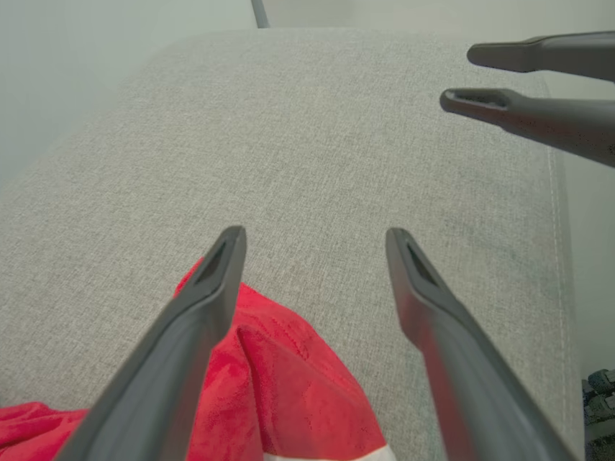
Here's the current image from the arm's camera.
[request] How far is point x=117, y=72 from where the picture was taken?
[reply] The camera is 70.6 centimeters from point x=117, y=72.
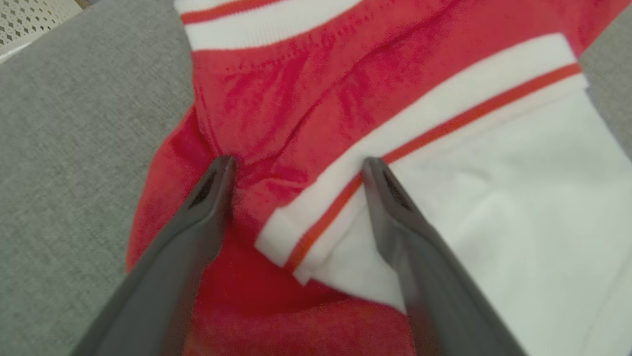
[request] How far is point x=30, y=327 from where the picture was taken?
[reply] The camera is 9.7 centimeters from point x=30, y=327.
